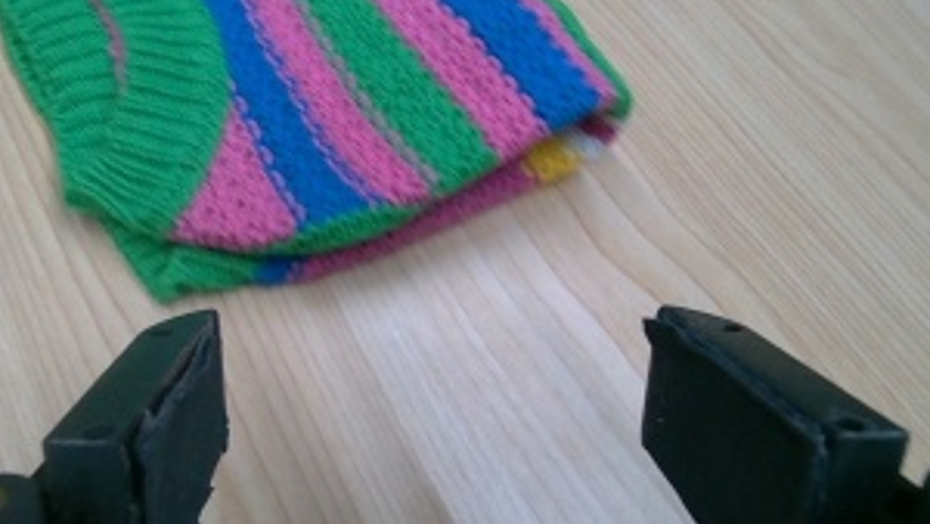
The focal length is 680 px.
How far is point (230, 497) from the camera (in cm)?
13.3
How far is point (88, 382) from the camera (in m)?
0.137
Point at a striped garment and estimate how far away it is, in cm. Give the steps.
Pixel: (305, 91)
Endpoints: (44, 116), (621, 116)
Span in the image = 621 − 44 = 577 px
Physical span ≈ 13.8 cm
Depth = focal length × physical span / span in the image = 680 × 13.8 / 577 = 16.3 cm
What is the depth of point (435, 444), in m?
0.145
